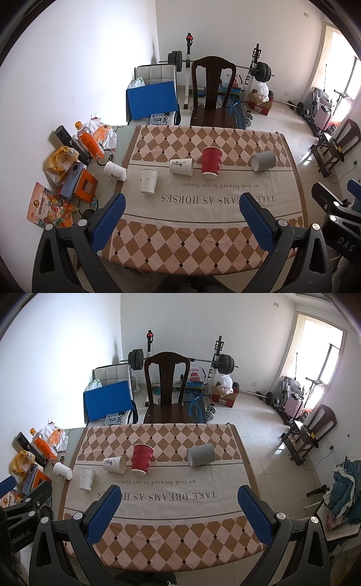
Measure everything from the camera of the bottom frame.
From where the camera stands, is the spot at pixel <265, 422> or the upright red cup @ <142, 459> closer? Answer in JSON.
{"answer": "upright red cup @ <142, 459>"}
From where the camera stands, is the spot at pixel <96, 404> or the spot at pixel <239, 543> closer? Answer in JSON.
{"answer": "spot at pixel <239, 543>"}
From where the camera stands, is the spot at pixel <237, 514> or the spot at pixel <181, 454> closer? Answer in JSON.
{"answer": "spot at pixel <237, 514>"}
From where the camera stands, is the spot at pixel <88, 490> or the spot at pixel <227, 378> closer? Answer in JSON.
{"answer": "spot at pixel <88, 490>"}
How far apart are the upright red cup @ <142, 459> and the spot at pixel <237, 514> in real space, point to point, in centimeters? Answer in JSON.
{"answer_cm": 44.6}
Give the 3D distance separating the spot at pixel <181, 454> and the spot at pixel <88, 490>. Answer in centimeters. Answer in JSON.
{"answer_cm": 45.3}
